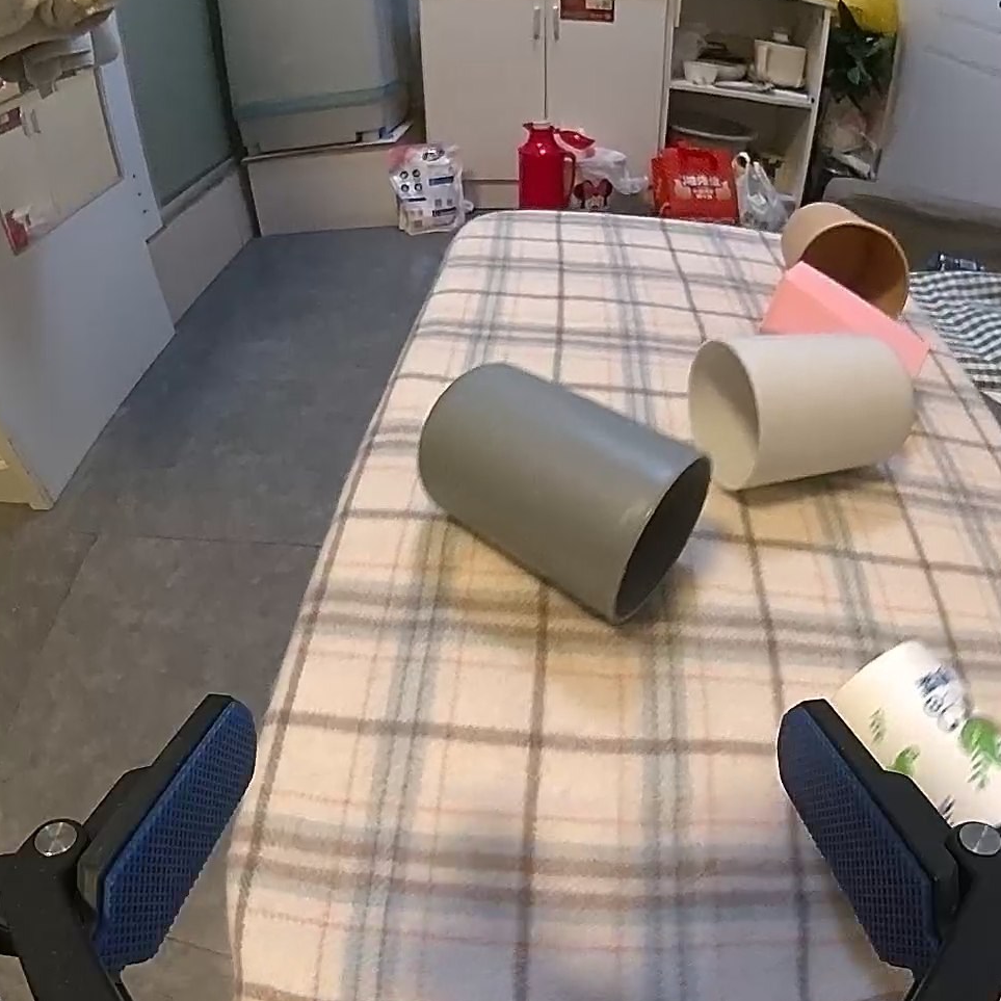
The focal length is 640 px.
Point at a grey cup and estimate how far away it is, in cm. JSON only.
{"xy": [565, 502], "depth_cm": 22.0}
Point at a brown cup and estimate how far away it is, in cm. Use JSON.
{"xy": [846, 258], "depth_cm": 40.9}
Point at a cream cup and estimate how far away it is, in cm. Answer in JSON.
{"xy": [799, 409], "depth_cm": 25.7}
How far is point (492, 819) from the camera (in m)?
0.20
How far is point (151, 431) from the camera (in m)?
1.16
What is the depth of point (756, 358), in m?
0.26
